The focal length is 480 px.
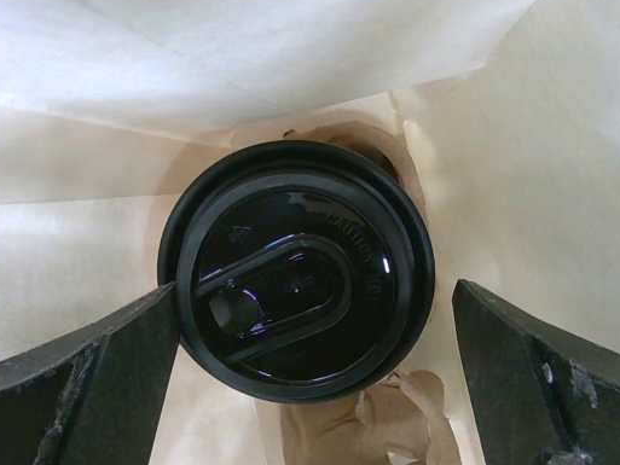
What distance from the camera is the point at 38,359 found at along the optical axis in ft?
0.291

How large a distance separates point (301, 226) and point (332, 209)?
0.011 meters

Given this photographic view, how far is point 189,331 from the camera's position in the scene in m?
0.145

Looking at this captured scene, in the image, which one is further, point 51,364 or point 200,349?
point 200,349

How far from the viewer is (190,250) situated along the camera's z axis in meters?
0.144

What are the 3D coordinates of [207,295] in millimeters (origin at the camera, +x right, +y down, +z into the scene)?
(-32, 19, 147)

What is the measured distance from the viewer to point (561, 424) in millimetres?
83

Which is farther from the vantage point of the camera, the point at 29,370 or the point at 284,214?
the point at 284,214

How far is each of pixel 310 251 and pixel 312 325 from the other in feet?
0.075

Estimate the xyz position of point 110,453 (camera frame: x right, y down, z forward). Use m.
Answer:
(-0.042, 0.047, 0.100)

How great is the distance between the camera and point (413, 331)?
0.149 meters

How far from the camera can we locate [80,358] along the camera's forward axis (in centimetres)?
8.9

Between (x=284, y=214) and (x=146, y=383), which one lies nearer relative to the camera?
(x=146, y=383)

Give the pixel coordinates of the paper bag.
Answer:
[533,126]

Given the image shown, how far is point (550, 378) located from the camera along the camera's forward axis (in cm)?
8.7

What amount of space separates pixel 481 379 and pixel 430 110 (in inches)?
6.34

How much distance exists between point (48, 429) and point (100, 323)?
35mm

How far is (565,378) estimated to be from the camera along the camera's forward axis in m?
0.081
